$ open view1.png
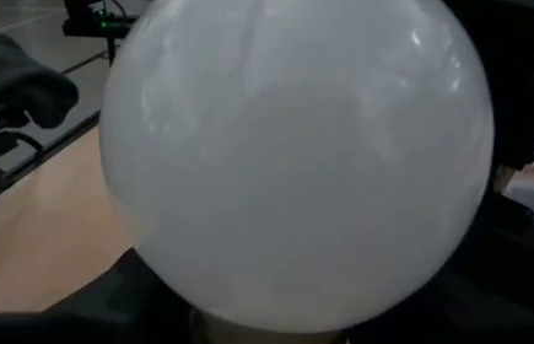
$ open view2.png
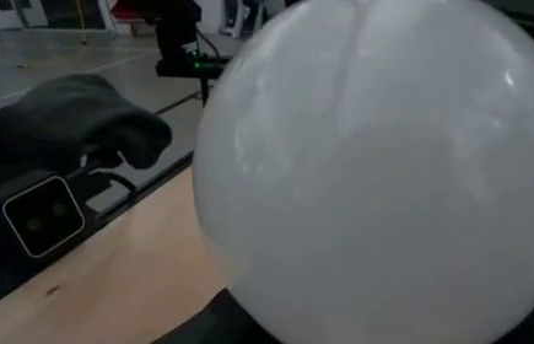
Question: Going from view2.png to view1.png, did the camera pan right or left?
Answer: Right.

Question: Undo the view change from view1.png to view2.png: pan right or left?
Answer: Right.

